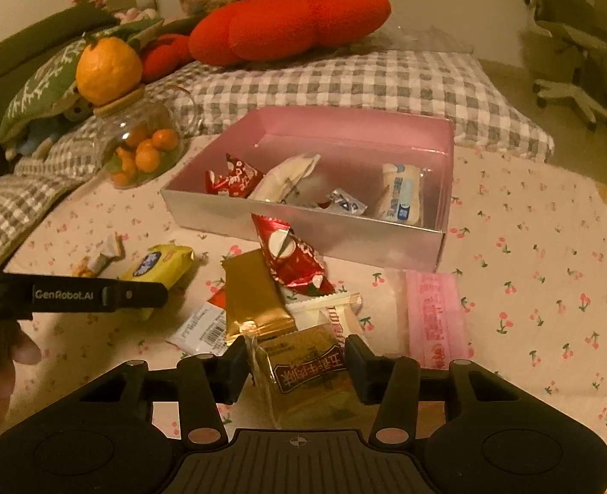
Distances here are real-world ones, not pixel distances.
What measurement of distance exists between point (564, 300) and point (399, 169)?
18.7 centimetres

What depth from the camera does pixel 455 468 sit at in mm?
42

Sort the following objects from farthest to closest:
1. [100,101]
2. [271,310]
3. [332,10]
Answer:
1. [332,10]
2. [100,101]
3. [271,310]

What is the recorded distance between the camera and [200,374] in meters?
0.081

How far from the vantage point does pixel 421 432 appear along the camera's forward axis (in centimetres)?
13.3

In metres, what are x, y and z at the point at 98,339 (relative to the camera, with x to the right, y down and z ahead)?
(-0.177, 0.077, 0.228)

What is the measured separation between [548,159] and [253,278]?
0.403m

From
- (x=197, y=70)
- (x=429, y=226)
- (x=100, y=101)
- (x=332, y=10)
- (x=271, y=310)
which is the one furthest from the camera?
(x=197, y=70)

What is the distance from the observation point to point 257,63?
47.7 centimetres

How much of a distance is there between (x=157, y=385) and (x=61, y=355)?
0.769 feet

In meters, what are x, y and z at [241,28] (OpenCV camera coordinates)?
(-0.090, -0.326, 0.390)

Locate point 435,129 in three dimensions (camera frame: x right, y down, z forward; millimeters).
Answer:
(151, -136, 328)

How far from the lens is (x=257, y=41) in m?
0.396

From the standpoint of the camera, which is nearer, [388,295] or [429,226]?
[388,295]

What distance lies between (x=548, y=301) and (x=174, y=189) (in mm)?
347

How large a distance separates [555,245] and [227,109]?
45.6 centimetres

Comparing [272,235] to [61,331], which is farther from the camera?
[61,331]

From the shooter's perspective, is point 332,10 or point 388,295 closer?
point 388,295

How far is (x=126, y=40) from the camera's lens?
0.335m

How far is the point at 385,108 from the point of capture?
37.8 centimetres

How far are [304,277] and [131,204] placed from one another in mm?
285

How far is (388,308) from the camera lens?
21.2cm

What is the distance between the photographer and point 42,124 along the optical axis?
0.533 m
